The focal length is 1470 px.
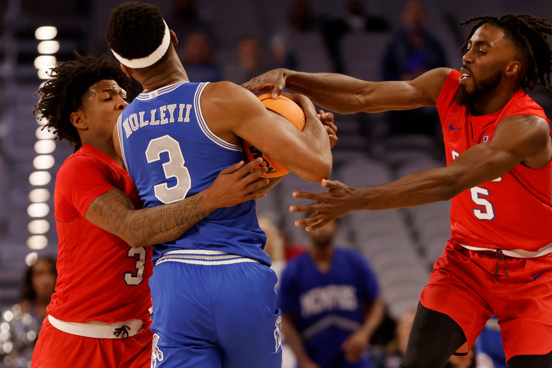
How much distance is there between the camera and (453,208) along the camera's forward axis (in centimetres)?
788

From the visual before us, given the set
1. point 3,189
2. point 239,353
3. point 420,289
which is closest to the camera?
point 239,353

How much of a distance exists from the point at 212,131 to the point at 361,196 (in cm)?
73

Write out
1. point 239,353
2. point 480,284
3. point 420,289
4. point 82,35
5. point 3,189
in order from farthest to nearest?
point 82,35, point 3,189, point 420,289, point 480,284, point 239,353

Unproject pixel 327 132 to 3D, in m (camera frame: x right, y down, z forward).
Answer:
(0.26, -0.26, 7.45)

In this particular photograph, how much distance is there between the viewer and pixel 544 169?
722cm

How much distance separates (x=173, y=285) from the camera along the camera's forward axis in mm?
6343

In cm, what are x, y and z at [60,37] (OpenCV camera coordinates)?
(-368, -251, 2513)

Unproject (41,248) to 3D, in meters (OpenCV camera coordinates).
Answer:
(-2.95, 0.81, 18.47)

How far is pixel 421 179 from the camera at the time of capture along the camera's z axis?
6683mm

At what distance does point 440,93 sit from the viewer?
8.10 meters

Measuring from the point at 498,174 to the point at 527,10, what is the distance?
20383 mm

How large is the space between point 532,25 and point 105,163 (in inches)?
89.7

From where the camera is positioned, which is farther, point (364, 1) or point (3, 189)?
point (364, 1)

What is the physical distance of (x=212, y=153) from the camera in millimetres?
6446

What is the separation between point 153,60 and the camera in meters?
6.68

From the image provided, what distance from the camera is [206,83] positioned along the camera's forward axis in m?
6.66

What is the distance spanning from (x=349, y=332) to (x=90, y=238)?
6.16m

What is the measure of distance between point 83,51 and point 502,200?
1644 cm

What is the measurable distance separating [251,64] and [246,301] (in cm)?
1438

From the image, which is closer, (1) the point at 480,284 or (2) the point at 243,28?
(1) the point at 480,284

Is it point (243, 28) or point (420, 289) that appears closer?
point (420, 289)

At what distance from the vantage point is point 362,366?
12899mm
